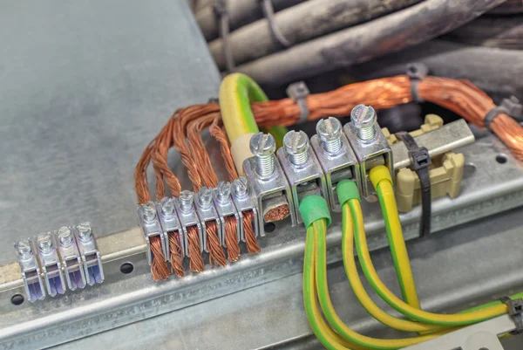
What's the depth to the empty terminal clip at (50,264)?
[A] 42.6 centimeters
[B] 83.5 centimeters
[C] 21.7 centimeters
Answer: A
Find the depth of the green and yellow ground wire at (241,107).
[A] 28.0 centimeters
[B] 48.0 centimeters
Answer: B
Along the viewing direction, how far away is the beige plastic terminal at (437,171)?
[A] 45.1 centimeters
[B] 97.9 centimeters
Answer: A
